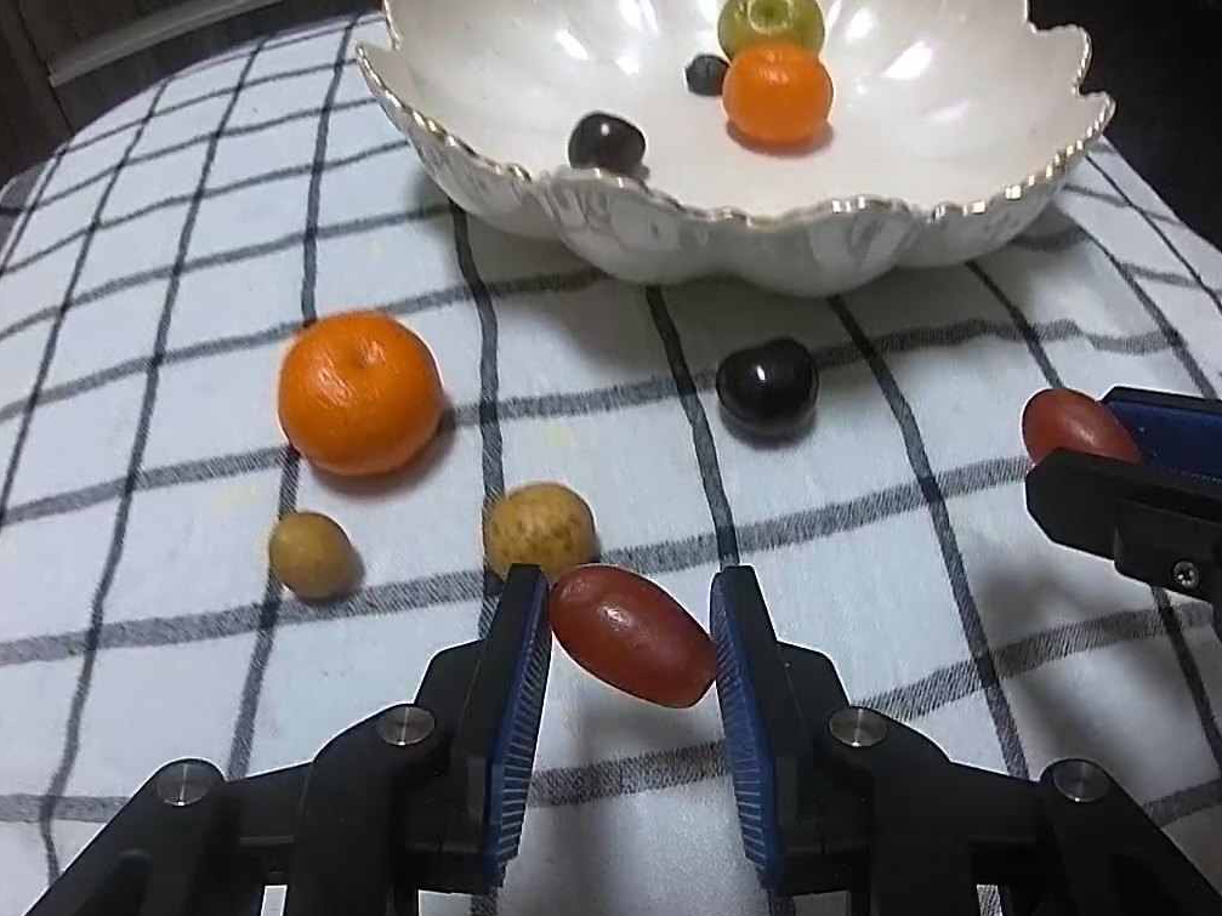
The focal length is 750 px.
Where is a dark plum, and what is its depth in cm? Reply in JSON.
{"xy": [766, 390], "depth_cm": 19.8}
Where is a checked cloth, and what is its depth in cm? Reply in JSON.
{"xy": [881, 544], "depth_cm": 18.5}
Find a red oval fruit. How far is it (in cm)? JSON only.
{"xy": [631, 636], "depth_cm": 11.1}
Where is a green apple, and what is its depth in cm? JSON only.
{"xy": [769, 15], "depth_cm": 28.6}
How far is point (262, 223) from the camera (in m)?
0.28
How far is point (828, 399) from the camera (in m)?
0.22
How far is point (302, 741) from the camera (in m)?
0.15
